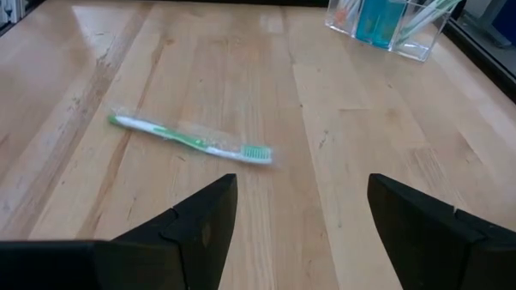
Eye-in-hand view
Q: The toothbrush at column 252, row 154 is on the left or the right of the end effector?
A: From what I can see, left.
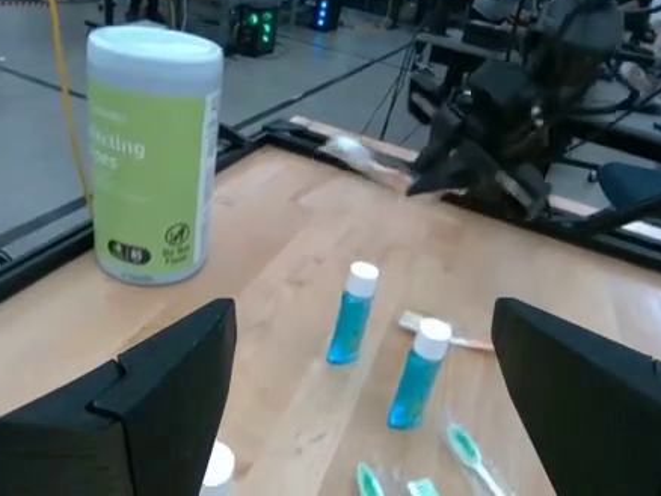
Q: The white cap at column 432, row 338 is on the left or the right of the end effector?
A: From what I can see, right.
